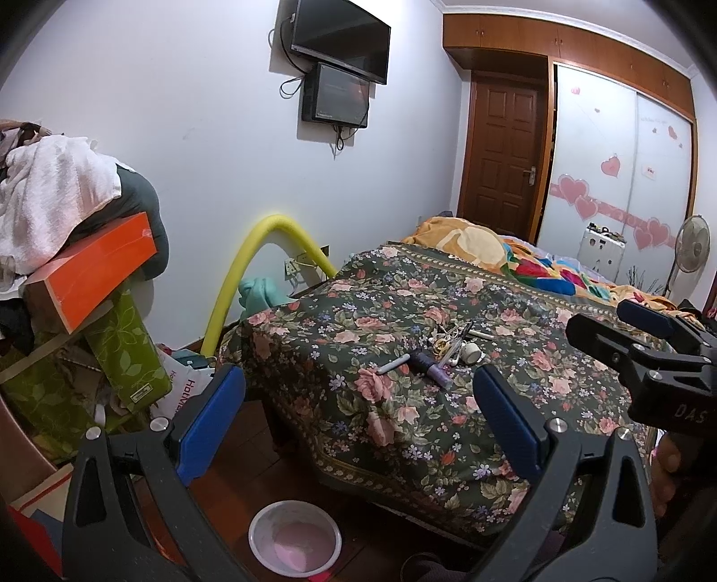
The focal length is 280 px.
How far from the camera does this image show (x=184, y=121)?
672mm

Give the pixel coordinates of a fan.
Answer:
[693,246]

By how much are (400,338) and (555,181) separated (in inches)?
85.28

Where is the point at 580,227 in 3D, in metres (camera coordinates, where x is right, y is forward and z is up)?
(1.802, 1.655, 0.499)

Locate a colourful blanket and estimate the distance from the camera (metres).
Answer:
(529, 264), 0.948 metres

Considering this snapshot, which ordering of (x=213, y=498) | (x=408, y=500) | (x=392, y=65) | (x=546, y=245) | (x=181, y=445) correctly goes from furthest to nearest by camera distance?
(x=546, y=245) → (x=392, y=65) → (x=213, y=498) → (x=408, y=500) → (x=181, y=445)

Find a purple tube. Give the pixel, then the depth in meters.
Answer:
(431, 367), 0.430 meters

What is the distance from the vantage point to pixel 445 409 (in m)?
0.376

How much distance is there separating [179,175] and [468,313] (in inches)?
39.60

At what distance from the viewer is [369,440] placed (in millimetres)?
384

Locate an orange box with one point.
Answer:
(99, 273)

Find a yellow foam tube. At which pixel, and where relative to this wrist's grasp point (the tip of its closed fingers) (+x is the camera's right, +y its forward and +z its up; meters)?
[237, 269], offset (-0.495, 0.918, 0.112)

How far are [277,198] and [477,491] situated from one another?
1219 millimetres

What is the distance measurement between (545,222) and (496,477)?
2217 mm

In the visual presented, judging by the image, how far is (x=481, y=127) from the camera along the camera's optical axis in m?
2.413

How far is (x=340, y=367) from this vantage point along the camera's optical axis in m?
0.413

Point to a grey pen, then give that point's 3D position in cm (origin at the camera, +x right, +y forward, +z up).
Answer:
[393,366], at (5.6, 43.1, -12.6)

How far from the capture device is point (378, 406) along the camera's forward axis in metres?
0.382

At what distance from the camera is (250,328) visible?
51.2cm

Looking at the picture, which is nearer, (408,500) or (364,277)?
(408,500)

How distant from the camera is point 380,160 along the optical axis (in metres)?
1.645

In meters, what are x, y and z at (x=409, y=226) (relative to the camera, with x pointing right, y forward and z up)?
(0.432, 2.271, 0.526)

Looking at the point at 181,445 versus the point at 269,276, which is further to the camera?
the point at 269,276
